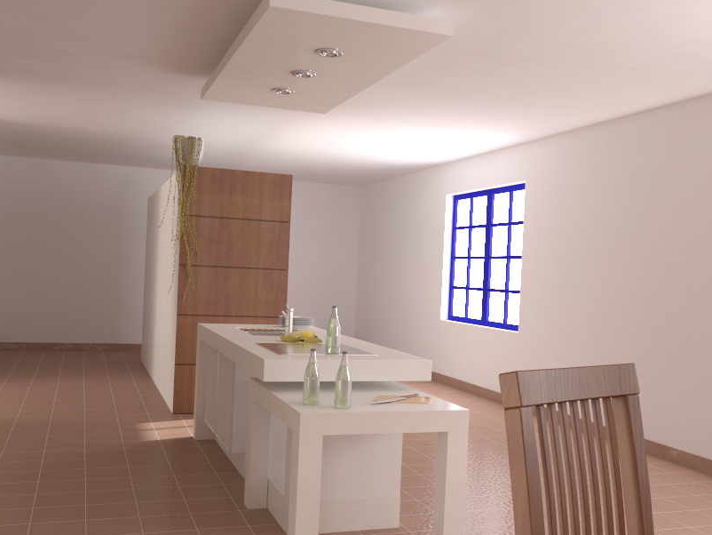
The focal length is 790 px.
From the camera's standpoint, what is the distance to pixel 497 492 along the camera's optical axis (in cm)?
440

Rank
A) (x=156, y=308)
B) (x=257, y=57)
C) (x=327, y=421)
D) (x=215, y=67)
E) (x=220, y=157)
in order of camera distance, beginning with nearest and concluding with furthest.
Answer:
(x=327, y=421)
(x=257, y=57)
(x=215, y=67)
(x=156, y=308)
(x=220, y=157)

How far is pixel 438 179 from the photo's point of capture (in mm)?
9237

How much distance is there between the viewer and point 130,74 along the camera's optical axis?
216 inches

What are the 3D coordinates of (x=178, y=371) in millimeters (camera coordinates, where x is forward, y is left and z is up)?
(6349, 1431, -840)

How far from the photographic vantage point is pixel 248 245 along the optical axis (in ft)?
21.4

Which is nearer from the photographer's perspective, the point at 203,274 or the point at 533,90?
the point at 533,90

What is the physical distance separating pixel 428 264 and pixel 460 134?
253cm

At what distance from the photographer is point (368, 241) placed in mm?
11406

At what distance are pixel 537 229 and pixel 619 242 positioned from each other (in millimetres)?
1183

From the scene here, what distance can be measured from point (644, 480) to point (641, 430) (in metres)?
0.09

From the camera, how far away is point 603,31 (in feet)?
13.3

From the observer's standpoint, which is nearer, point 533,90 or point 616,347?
point 533,90

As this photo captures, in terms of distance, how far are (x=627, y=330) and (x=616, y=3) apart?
9.63 ft

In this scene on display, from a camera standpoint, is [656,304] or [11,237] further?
[11,237]

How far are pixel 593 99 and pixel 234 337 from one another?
301cm

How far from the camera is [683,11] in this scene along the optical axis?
3696 millimetres

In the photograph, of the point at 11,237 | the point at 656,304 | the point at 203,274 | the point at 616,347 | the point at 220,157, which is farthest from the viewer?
the point at 11,237

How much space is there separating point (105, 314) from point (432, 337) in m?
4.53

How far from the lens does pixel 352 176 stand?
34.9ft

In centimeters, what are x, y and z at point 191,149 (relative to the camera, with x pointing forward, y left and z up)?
(630, 131, 93)

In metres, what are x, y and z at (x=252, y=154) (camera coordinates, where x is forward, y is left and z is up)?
(9.03, 1.18, 1.29)

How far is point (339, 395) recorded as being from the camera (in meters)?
3.20
